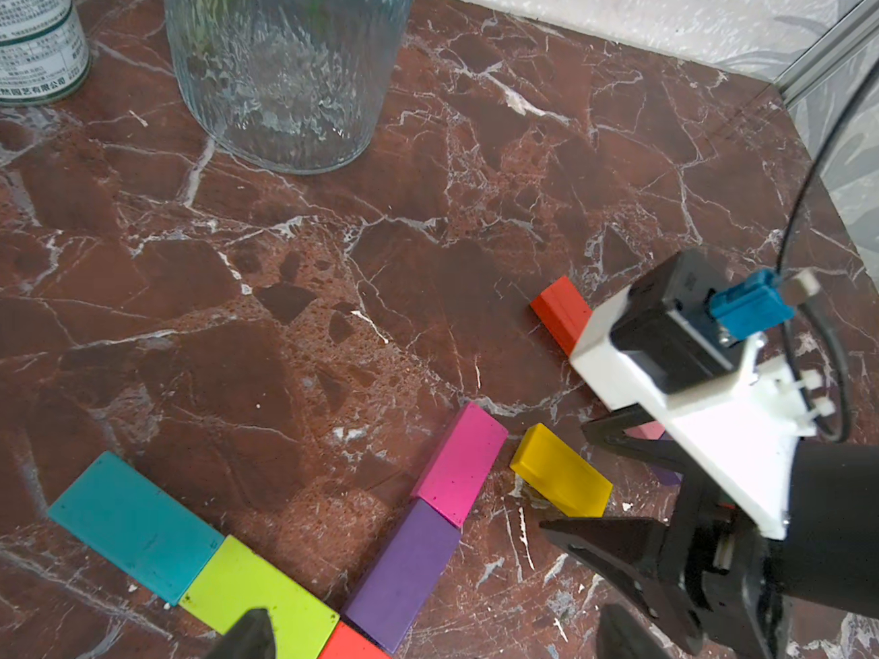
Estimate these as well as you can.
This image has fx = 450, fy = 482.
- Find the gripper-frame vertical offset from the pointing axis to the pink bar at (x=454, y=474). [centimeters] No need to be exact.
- The gripper's vertical error to the pink bar at (x=454, y=474), expressed in its own frame, is 7 cm down.
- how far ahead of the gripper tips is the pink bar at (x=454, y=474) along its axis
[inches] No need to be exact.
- The pink bar at (x=454, y=474): 5 in.
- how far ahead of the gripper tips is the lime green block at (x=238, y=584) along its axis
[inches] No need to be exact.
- The lime green block at (x=238, y=584): 3 in.
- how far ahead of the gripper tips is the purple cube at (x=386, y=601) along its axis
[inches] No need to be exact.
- The purple cube at (x=386, y=601): 3 in.
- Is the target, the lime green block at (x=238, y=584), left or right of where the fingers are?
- Easy: left.
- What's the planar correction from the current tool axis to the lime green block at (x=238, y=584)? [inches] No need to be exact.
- The gripper should go 3 in to the left and 3 in down.
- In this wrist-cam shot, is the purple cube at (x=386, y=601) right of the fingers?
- nope
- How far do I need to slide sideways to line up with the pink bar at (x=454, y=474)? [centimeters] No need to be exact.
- Around 1 cm to the right.
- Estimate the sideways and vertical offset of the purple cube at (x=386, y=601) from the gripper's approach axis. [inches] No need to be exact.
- To center the purple cube at (x=386, y=601) on the tool axis, the gripper moves 1 in to the left and 4 in down.
